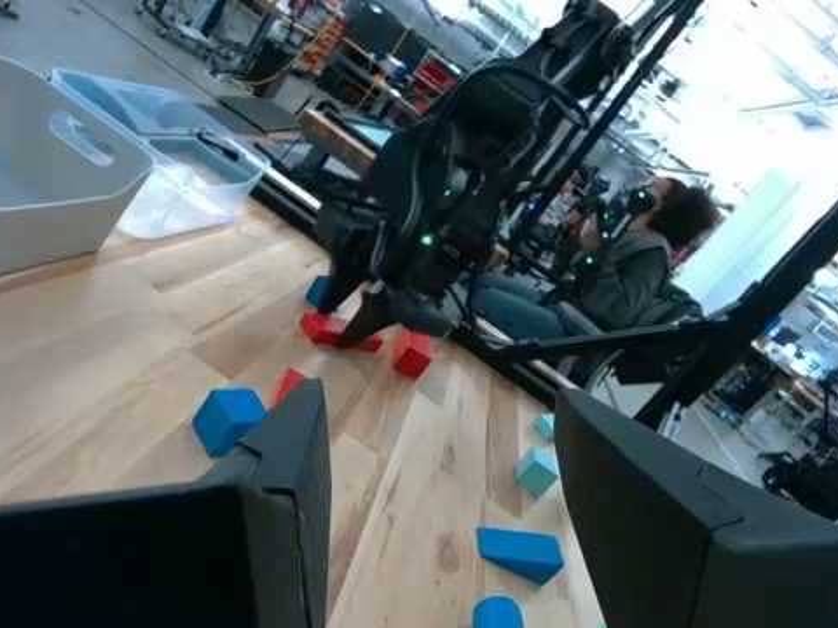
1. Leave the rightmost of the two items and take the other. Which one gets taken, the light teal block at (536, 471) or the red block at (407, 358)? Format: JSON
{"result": "the red block"}
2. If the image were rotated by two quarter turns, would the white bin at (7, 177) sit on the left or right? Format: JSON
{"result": "right"}
